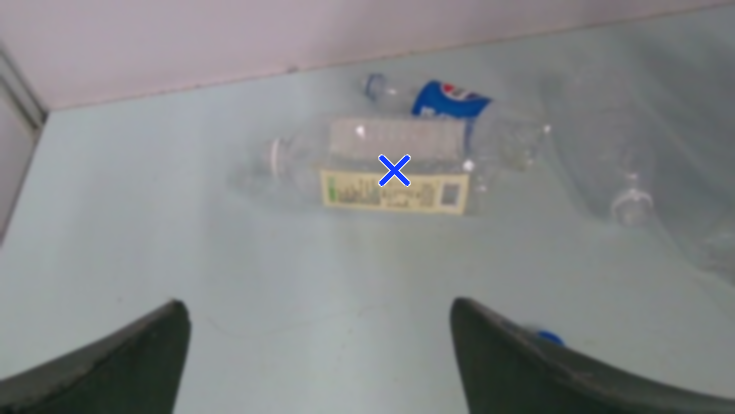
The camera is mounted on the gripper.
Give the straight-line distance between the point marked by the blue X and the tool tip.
29.6 cm
